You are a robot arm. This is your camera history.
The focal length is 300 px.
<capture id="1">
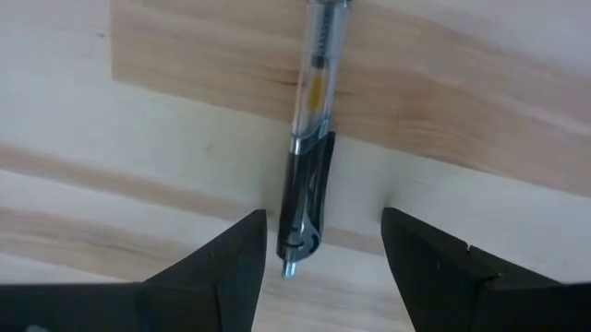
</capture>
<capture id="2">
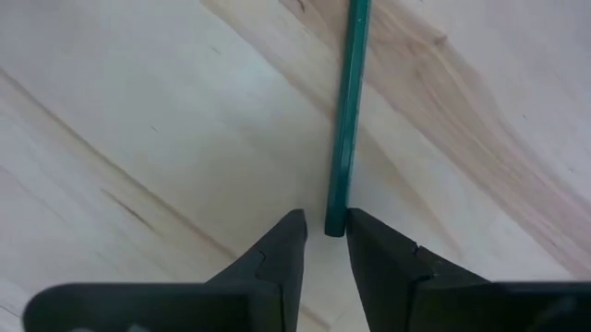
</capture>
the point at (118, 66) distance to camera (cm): 9.1
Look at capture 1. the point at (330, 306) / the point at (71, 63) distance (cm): 13.4
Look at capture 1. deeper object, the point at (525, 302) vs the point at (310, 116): point at (310, 116)
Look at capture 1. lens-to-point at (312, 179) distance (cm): 10.0
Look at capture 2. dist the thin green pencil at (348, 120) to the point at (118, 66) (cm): 7.3
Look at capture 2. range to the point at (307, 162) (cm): 10.1
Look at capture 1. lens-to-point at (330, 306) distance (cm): 13.2
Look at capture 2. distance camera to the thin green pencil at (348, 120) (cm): 9.7
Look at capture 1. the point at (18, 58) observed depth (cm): 9.4
